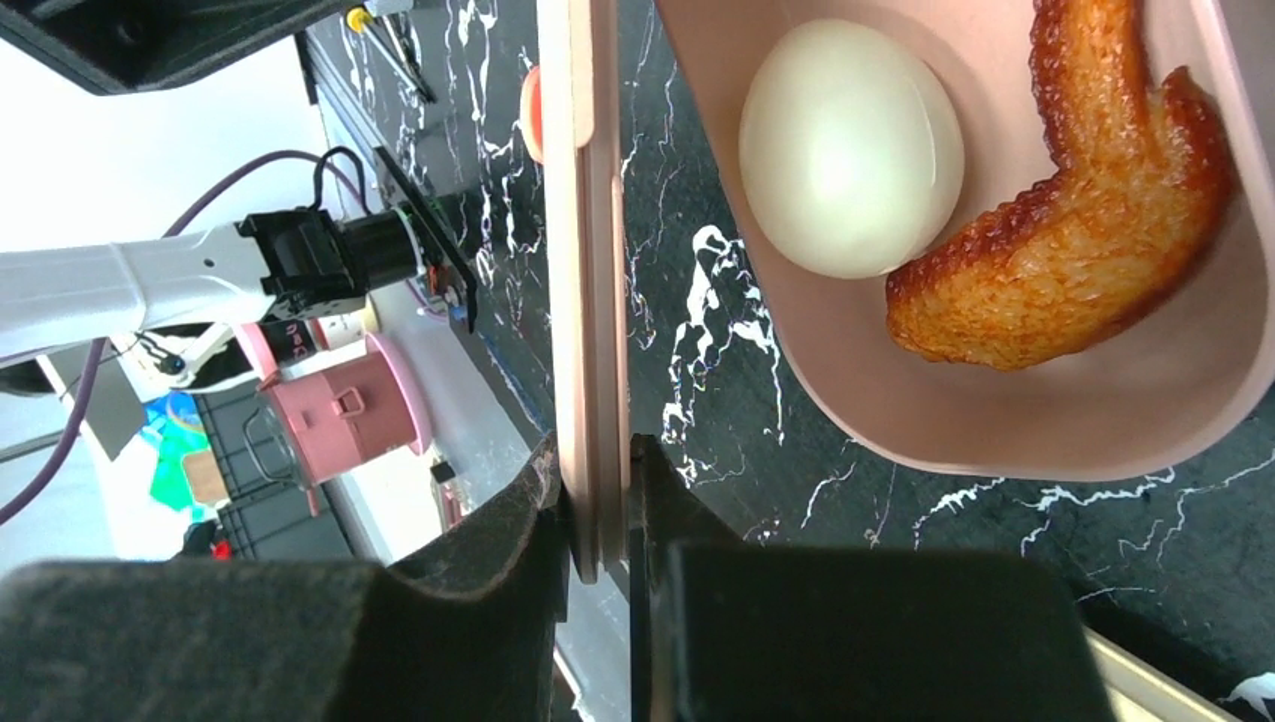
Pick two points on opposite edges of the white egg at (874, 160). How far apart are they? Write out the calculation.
Real size ≈ 5.0 cm
Edges: (743, 117), (960, 189)
Size in pixels = √((960 - 743)² + (189 - 117)²) = 229 px
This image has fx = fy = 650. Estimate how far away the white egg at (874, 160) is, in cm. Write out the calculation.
Distance = focal length × real size / size in pixels = 650 × 5.0 / 229 = 14.2 cm
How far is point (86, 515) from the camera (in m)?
2.300
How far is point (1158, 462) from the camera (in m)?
0.104
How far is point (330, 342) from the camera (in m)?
0.963
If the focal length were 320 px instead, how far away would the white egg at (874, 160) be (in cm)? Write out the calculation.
Distance = focal length × real size / size in pixels = 320 × 5.0 / 229 = 7.0 cm
